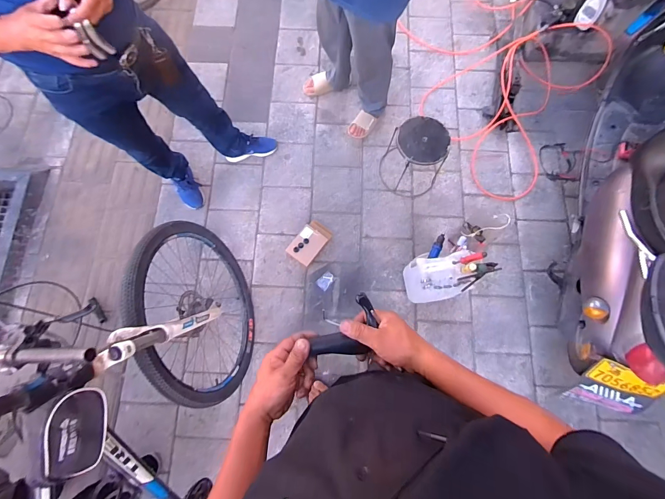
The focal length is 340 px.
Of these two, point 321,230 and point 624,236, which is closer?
point 624,236

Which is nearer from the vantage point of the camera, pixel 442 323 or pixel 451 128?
pixel 442 323

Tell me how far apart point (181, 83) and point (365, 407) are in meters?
1.190

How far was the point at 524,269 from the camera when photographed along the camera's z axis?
5.190 ft

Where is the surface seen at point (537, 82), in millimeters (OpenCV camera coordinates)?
(1053, -858, 1769)

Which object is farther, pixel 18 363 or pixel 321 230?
pixel 321 230

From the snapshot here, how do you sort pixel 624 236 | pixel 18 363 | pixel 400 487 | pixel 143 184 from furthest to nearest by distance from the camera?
1. pixel 143 184
2. pixel 624 236
3. pixel 18 363
4. pixel 400 487

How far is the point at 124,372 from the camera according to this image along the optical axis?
1412 millimetres

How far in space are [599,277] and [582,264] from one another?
69 millimetres

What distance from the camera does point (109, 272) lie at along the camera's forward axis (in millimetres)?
1560

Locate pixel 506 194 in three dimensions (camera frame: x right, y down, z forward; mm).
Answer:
(854, -270, 1698)

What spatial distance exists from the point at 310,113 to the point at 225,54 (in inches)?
23.47

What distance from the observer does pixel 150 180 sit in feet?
5.572

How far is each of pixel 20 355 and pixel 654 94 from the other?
2.107 metres

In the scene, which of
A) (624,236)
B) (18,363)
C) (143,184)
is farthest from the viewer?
(143,184)

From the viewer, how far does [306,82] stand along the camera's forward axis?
1.854 m

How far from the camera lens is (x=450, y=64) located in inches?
74.23

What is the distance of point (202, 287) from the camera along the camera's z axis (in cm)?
126.6

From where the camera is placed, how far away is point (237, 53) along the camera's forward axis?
74.75 inches

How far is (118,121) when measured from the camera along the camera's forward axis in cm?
115.4

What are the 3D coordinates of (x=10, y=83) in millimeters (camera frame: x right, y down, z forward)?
(-1775, -913, 1902)

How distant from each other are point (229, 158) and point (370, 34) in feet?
2.857

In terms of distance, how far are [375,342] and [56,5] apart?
88.1cm
